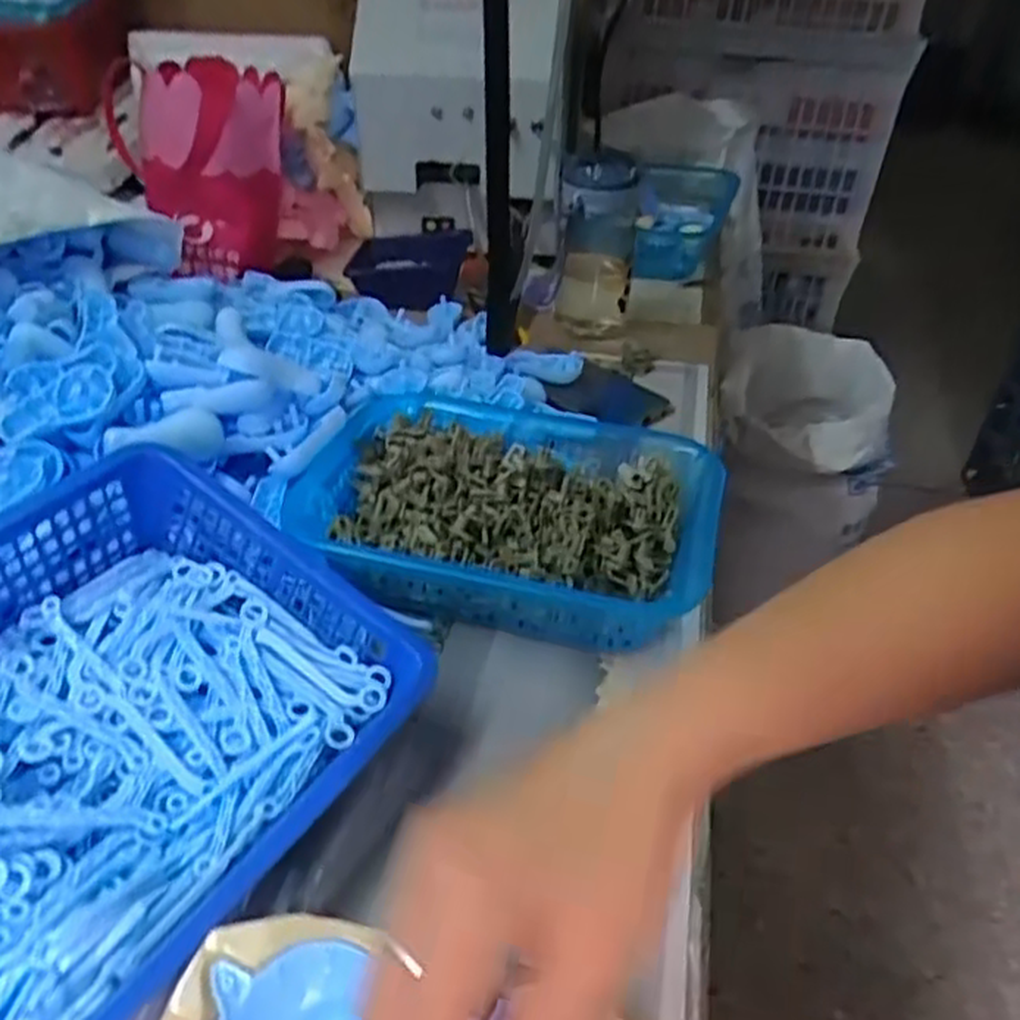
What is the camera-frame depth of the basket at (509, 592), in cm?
54.5
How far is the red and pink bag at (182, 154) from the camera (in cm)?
87.9
